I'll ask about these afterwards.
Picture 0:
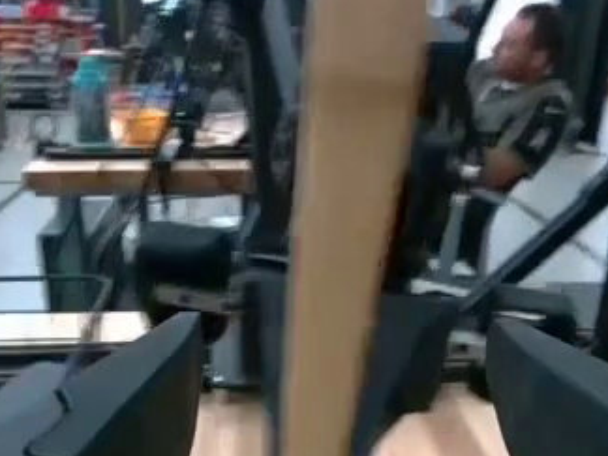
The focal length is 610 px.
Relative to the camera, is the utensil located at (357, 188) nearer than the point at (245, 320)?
Yes.
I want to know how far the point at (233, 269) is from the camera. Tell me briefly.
Somewhere near 26.2 centimetres.
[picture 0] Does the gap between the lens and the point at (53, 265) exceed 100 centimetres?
Yes.
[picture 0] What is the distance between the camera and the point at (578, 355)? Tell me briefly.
8.8 centimetres from the camera.
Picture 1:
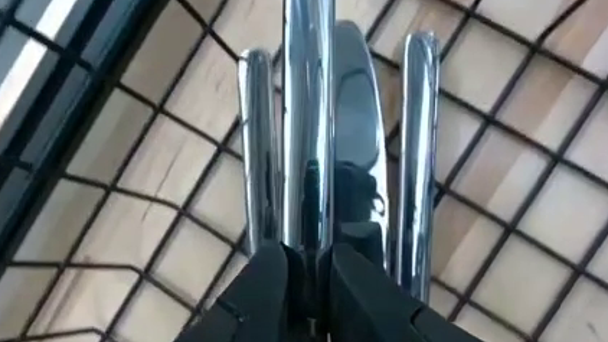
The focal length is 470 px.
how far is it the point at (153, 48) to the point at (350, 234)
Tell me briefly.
The distance is about 10.5 centimetres.
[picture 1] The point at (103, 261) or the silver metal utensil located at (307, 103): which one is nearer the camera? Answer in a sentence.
The closer one is the silver metal utensil located at (307, 103).
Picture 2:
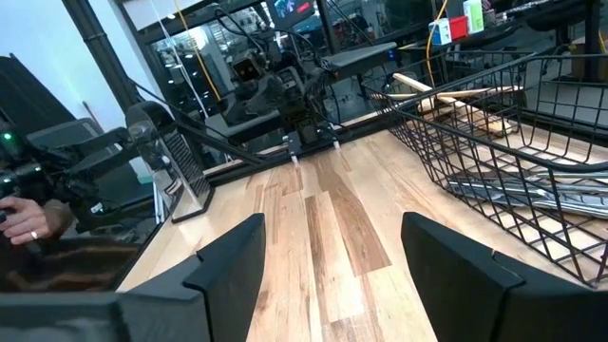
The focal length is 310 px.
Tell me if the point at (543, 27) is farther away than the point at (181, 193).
Yes.
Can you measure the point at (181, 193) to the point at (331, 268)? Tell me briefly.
About 40.2 centimetres apart.
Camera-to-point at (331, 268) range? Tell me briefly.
36.2 centimetres or so.
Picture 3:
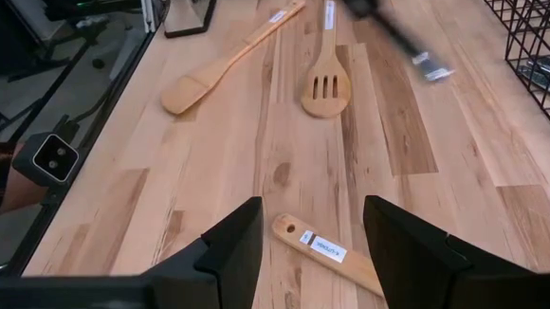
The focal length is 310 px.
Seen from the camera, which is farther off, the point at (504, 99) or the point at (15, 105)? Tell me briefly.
the point at (15, 105)
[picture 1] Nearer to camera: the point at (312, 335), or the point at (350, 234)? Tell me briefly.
The point at (312, 335) is nearer.
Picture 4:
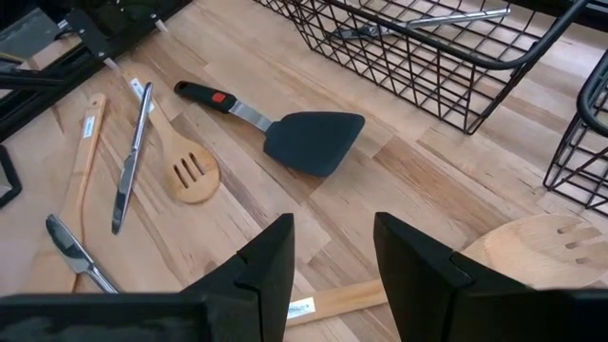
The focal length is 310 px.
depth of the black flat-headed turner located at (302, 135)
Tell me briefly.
Close to 33.5 centimetres.
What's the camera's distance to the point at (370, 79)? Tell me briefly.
I'd estimate 37.3 centimetres.
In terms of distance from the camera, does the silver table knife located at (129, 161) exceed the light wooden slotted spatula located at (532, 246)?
Yes.
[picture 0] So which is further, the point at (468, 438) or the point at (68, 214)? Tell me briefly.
Looks like the point at (68, 214).
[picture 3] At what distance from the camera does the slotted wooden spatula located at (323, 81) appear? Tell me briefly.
About 38.8 centimetres from the camera.
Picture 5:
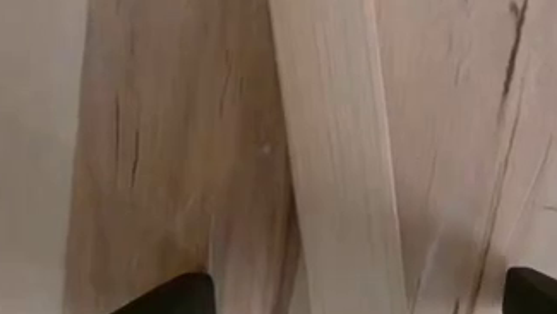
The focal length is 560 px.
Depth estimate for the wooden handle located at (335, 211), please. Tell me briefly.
Close to 9.9 centimetres.
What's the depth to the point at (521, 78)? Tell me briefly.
It's 9.4 centimetres away.
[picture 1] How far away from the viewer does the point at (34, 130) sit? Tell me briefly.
16.2 centimetres.
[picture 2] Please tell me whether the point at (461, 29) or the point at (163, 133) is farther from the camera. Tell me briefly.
The point at (461, 29) is further away.
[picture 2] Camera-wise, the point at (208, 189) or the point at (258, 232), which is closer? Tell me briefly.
It's the point at (258, 232).
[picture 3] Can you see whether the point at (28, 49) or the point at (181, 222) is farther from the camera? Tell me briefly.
I'd go with the point at (28, 49).
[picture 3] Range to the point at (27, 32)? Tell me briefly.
It's roughly 238.6 centimetres from the lens.
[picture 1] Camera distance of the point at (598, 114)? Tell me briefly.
Close to 16.6 centimetres.
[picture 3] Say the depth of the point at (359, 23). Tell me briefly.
That's 46.6 centimetres.
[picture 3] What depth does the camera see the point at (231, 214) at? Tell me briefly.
Roughly 9.0 centimetres from the viewpoint.
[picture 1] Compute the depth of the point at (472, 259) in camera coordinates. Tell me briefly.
Maybe 16.5 centimetres.
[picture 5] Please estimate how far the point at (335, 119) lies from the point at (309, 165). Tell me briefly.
I get 0.9 centimetres.
